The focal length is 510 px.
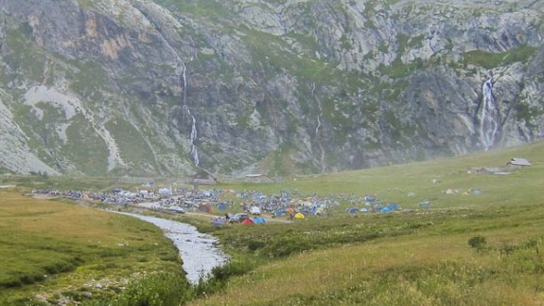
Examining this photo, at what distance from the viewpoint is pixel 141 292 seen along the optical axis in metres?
31.6

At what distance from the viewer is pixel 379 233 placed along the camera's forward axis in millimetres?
70332

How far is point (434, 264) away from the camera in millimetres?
27976

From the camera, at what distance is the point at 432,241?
4948 centimetres

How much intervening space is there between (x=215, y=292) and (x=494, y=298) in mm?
21483

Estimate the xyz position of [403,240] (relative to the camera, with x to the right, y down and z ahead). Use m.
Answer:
(14.38, 9.66, 57.26)

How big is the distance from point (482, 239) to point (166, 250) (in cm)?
5079

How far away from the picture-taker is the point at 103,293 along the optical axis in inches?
1956

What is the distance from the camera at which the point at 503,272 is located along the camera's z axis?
2368cm

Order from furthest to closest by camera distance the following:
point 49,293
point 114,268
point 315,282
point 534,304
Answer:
1. point 114,268
2. point 49,293
3. point 315,282
4. point 534,304

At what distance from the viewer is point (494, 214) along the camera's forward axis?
73406 mm

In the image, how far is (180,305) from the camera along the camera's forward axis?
104 ft

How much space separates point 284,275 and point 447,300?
1996cm

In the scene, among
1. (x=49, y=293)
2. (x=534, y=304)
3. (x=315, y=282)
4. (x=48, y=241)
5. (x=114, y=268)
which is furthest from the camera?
(x=48, y=241)

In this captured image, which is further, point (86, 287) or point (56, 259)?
point (56, 259)

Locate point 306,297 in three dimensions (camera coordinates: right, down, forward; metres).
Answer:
(1.65, 7.18, 25.51)

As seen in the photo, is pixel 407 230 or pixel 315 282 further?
pixel 407 230

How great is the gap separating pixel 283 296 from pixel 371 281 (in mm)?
4588

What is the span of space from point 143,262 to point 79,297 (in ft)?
58.9

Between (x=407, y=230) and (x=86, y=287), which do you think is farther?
(x=407, y=230)

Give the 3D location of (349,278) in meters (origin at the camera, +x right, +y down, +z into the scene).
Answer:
(4.19, 6.86, 28.20)

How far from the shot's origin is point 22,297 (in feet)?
150

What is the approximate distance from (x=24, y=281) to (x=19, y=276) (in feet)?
3.77
